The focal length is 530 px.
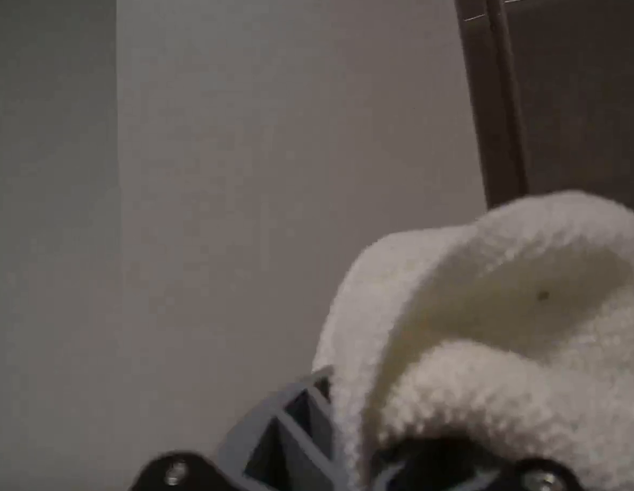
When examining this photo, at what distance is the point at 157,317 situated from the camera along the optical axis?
1.283ft

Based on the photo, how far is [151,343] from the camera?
38.9 centimetres

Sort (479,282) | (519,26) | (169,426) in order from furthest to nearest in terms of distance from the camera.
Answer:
(169,426)
(519,26)
(479,282)

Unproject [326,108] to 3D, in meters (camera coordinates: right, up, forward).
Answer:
(0.007, 0.104, 0.394)

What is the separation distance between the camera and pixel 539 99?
0.32 m

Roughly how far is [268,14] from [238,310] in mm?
235

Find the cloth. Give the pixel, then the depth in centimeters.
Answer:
(569, 364), 8.2 centimeters

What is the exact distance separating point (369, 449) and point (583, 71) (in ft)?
1.07

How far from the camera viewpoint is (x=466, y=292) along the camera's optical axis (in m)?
0.08

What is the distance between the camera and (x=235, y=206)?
395 mm

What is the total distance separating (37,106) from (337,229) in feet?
1.90

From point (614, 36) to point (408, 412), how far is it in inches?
13.64

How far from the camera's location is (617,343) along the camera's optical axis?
81 millimetres

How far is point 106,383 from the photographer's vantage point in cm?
68.3

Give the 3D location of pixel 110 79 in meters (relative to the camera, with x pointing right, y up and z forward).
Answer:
(-0.291, 0.230, 0.721)

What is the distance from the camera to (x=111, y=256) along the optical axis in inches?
27.47

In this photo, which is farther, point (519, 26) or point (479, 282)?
point (519, 26)
